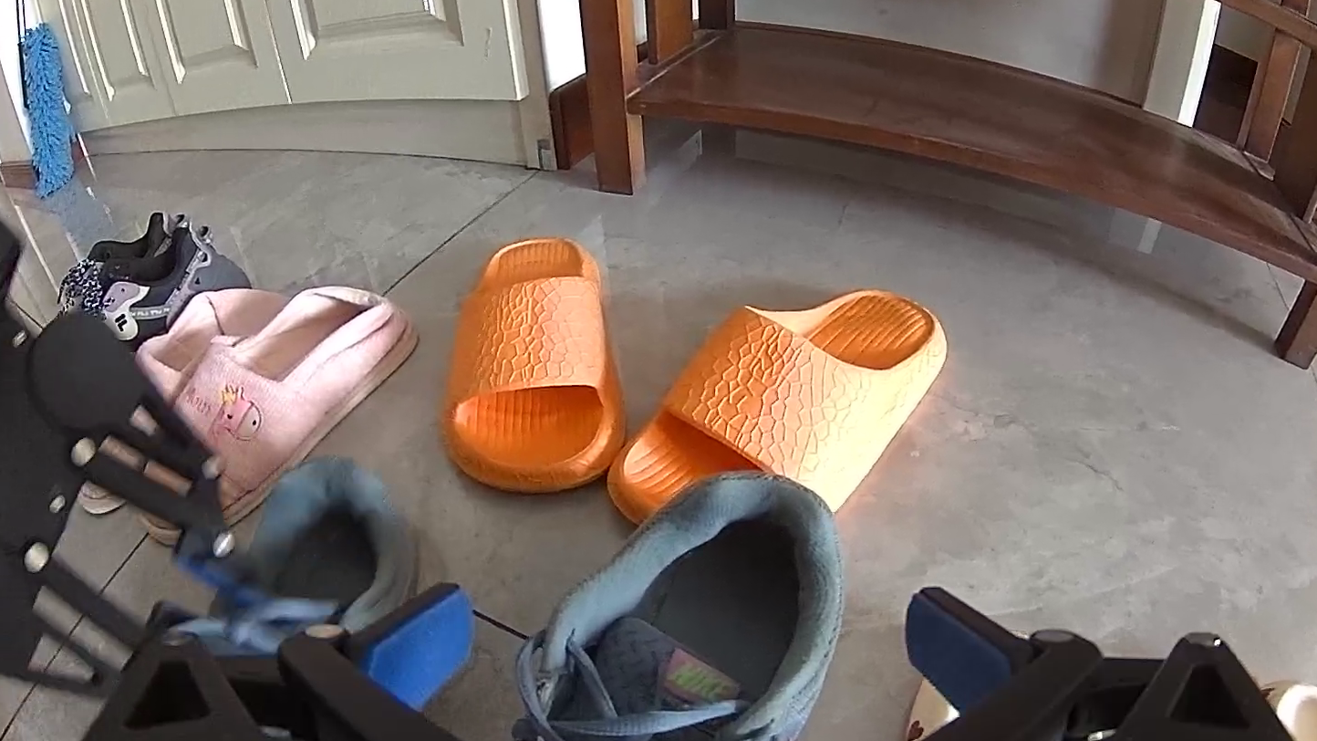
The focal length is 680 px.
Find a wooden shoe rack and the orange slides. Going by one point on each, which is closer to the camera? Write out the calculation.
Wooden shoe rack: pixel (978, 105), depth: about 52.5 cm
Orange slides: pixel (695, 379), depth: about 34.0 cm
Comparison: 34.0 < 52.5
Answer: orange slides
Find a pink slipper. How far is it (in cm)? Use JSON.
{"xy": [285, 379], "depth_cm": 37.1}
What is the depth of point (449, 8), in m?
0.535
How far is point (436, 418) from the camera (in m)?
0.402
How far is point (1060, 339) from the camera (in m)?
0.445
